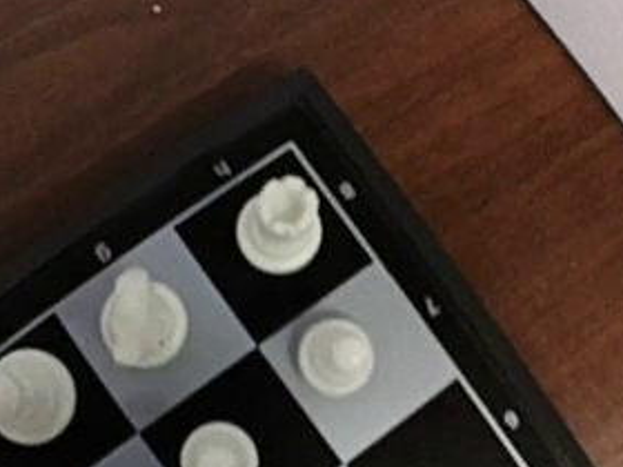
Q1. Estimate the distance from the camera to point 408,325. Use m. Roughly is fine. Digits only.
A1. 0.16

Q2. Depth to point 354,243, please. Use m. Roughly is fine. Digits only.
A2. 0.16

Q3. Can you tell if point 528,12 is more than 0.08 m away from the camera?
A3. yep

Q4. How distant is point 354,243 from point 408,325 (m)? Roughly is fine. Digits only.
A4. 0.02

Q5. How far apart, point to point, are point 154,461 and point 461,439 (m)? Roughly is fine. Digits only.
A5. 0.07

Q6. How much distance lies between point 615,328 and point 43,267, point to point (m)? Roughly is fine. Digits only.
A6. 0.14

